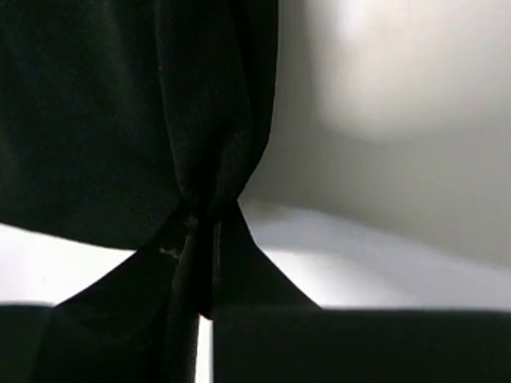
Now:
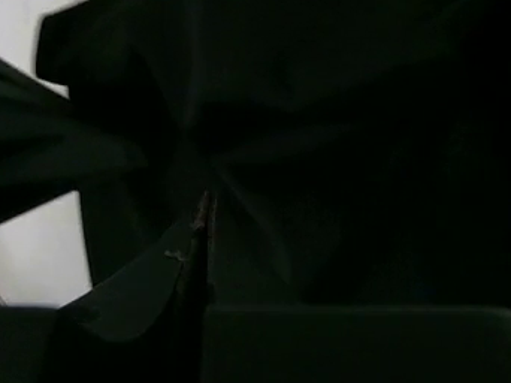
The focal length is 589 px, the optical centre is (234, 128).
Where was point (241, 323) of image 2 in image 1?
on the gripper
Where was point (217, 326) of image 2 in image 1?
on the gripper
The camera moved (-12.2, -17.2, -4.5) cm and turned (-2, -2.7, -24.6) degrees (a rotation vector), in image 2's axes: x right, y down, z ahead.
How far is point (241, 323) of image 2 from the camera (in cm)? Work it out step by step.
In image 1: it moves with the camera, so can't triangulate
Estimated depth ≈ 3.3 cm
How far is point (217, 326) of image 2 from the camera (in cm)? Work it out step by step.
In image 1: it moves with the camera, so can't triangulate
Estimated depth ≈ 3.3 cm
